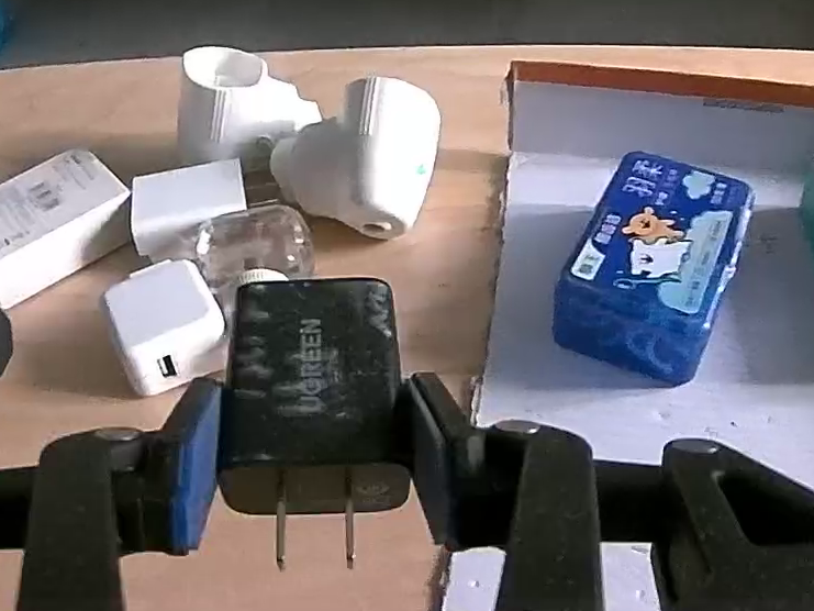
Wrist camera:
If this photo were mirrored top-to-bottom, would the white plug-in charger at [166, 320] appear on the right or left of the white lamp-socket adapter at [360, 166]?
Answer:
left
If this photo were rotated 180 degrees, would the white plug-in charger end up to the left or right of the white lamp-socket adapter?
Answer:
right
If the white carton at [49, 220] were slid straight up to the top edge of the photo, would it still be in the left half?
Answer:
yes
